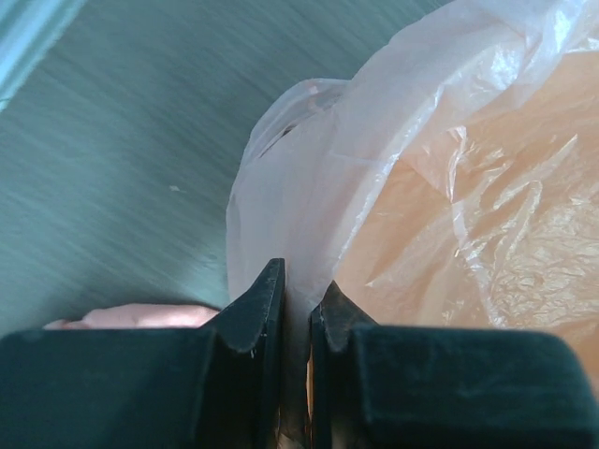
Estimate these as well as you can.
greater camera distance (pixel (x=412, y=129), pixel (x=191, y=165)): Pixel (x=191, y=165).
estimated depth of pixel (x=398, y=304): 275mm.
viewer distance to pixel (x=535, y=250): 283mm.
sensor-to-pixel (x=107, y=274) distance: 305mm.
